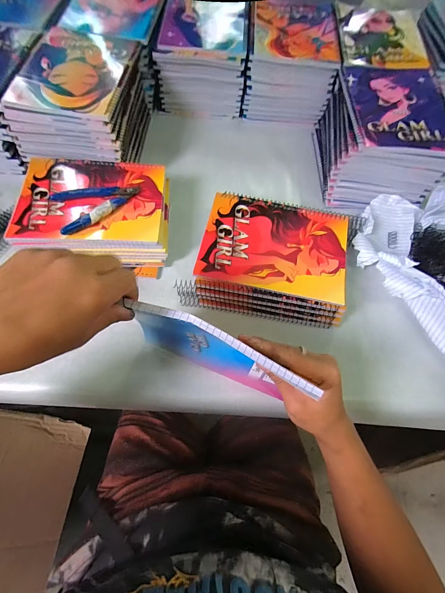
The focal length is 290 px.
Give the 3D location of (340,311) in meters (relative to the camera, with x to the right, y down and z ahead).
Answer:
(0.153, 0.021, 0.374)

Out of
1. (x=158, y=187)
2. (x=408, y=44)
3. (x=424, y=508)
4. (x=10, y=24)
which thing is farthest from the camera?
(x=424, y=508)

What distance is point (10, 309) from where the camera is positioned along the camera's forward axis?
16.6cm

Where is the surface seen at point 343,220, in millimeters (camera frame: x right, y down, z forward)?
(175, -108, 427)

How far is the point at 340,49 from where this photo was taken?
20.52 inches

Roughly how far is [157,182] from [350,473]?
0.439 metres

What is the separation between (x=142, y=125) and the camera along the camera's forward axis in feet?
1.829

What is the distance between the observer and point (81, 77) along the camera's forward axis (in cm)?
44.3

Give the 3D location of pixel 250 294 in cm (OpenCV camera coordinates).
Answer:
(3.6, -0.1, 37.5)

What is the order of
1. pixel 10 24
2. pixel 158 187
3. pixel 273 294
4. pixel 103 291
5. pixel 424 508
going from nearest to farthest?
pixel 103 291, pixel 273 294, pixel 158 187, pixel 10 24, pixel 424 508

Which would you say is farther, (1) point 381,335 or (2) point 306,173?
(2) point 306,173

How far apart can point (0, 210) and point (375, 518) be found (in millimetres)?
642

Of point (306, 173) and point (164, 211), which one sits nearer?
point (164, 211)

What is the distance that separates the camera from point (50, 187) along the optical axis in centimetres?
42.0

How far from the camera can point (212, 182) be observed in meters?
0.524

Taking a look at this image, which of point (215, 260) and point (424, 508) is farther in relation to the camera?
point (424, 508)

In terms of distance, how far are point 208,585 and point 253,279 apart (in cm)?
30.6

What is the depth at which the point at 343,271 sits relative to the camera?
391mm

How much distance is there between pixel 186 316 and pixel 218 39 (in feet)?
1.720

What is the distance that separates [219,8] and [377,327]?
63.3cm

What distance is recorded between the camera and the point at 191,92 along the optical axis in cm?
56.7

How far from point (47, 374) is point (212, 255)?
257 mm

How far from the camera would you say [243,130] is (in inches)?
24.14
